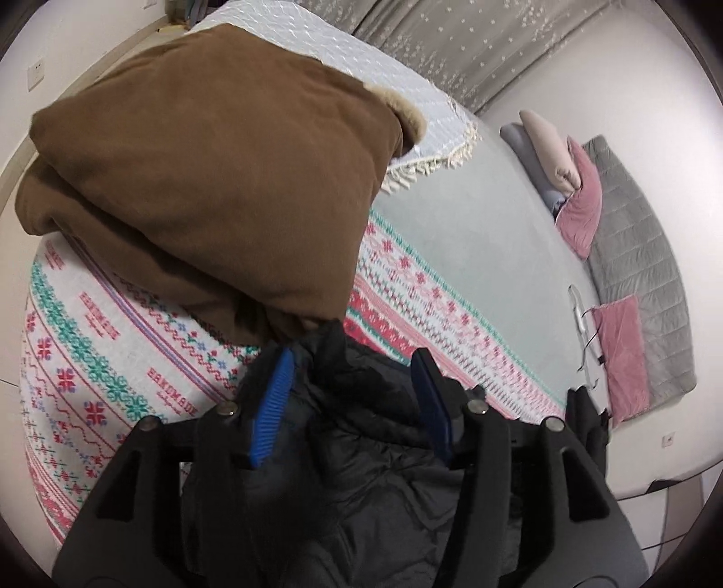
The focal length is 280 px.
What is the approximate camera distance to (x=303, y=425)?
0.558 ft

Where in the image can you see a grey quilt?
(641, 271)

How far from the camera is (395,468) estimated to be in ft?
0.616

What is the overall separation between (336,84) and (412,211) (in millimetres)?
203

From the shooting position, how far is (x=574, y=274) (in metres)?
0.977

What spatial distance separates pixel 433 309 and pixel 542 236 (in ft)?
2.675

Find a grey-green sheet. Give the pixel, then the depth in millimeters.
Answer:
(475, 217), 495 millimeters

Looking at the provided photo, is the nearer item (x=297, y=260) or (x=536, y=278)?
(x=297, y=260)

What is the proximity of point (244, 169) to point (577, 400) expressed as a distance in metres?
0.744

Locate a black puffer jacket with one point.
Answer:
(371, 434)

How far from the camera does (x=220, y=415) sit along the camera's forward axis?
6.8cm

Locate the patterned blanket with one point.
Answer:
(113,362)

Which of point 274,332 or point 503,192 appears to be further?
point 503,192

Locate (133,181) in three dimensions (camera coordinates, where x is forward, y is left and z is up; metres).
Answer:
(0.100, 0.109, 0.052)

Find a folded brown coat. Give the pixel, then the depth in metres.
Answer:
(217,180), 0.124 metres

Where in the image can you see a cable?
(580, 316)

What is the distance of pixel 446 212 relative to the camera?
1.429ft

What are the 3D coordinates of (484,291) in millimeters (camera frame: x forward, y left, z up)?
(397, -206, -9)

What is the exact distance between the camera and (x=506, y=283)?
458 millimetres

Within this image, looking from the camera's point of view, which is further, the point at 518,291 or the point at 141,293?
the point at 518,291

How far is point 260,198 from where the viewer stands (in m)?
0.137

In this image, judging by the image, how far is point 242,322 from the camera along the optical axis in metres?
0.176

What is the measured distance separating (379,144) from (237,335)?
25.1 centimetres
